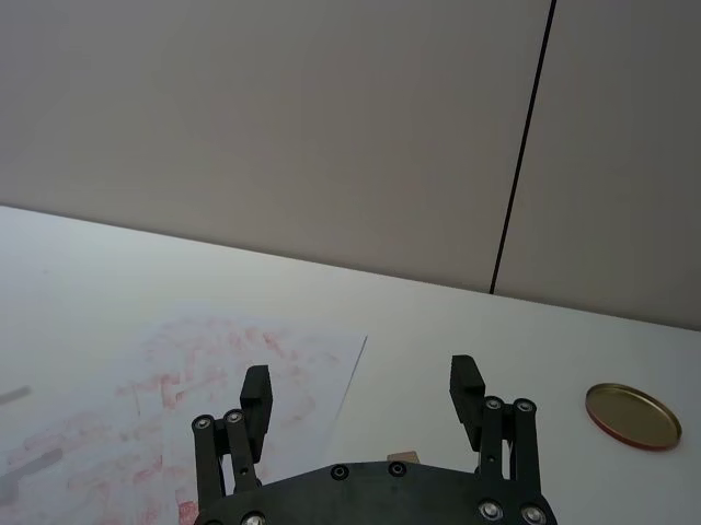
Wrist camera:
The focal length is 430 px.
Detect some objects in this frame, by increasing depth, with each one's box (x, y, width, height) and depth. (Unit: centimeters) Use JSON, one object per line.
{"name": "white paper sheet", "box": [0, 312, 365, 213], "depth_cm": 29.5}
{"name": "gold jar lid", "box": [586, 383, 95, 68], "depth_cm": 34.0}

